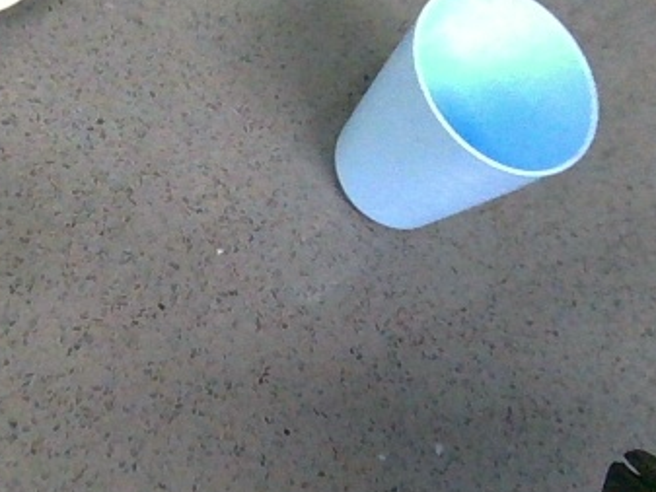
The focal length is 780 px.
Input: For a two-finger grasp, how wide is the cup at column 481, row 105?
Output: 9.7 cm.
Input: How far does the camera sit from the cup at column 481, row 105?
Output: 32.1 cm.
